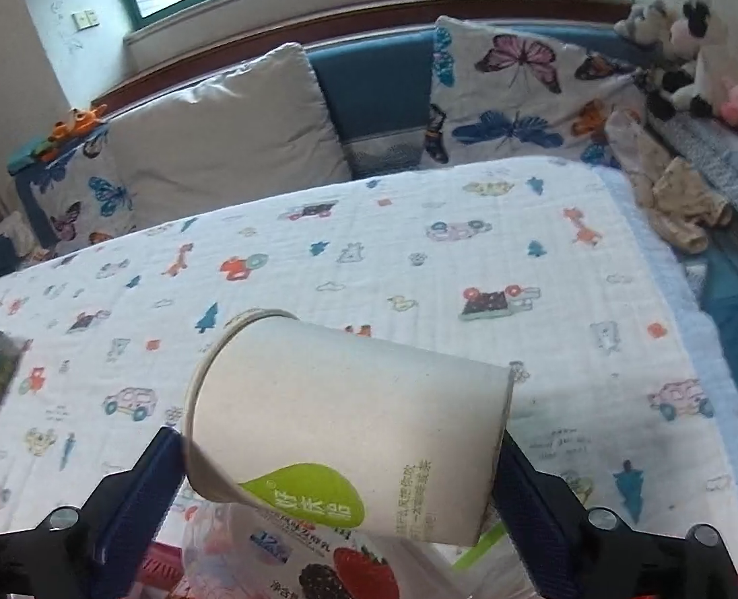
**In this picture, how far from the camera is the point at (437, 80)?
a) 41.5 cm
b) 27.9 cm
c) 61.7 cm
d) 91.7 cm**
d) 91.7 cm

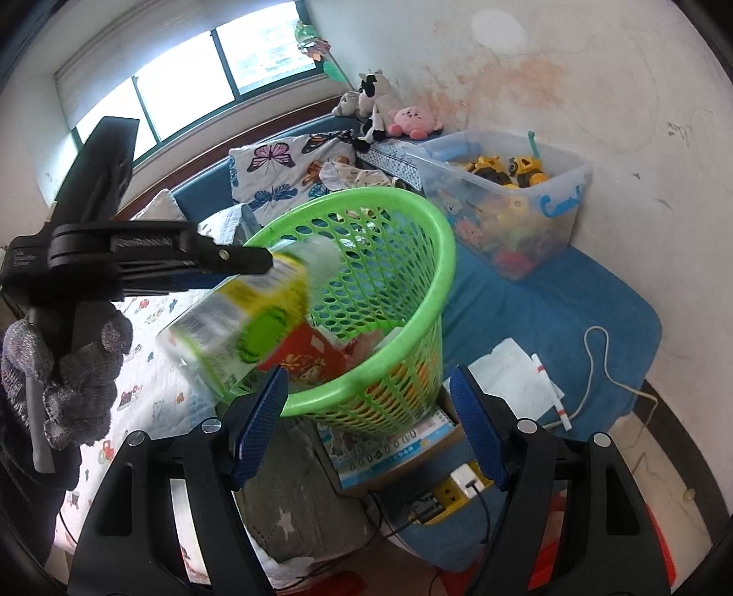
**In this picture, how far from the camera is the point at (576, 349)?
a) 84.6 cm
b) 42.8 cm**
b) 42.8 cm

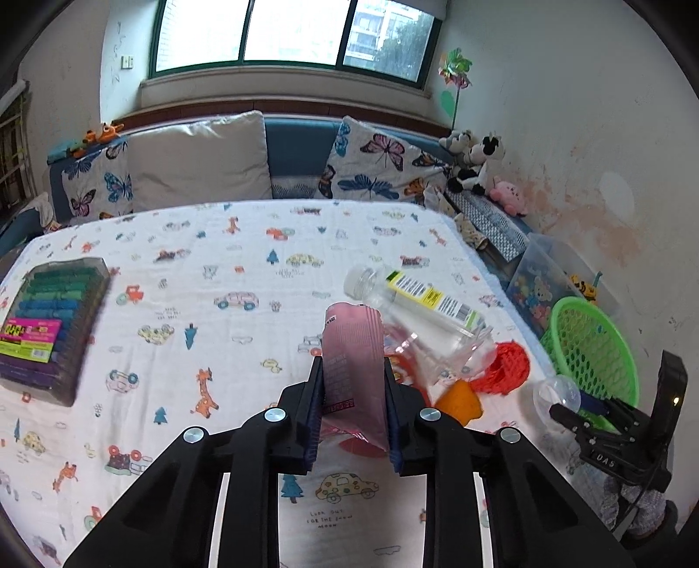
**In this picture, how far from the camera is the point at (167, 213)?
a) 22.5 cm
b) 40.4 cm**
b) 40.4 cm

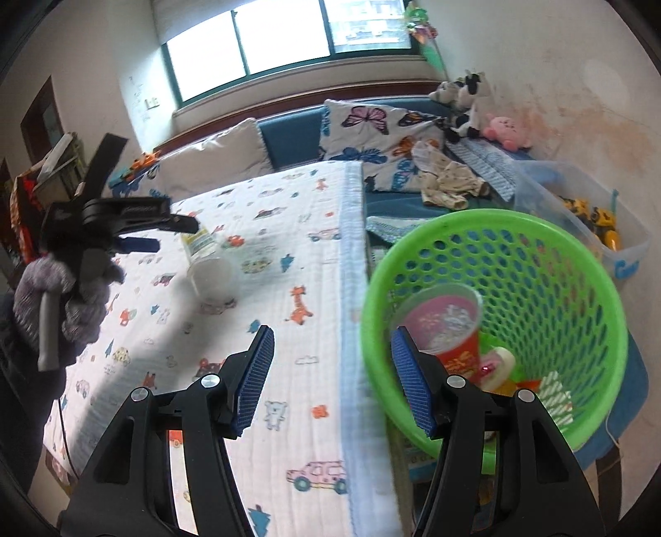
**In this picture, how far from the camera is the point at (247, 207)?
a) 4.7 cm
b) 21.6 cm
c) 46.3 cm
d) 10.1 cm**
c) 46.3 cm

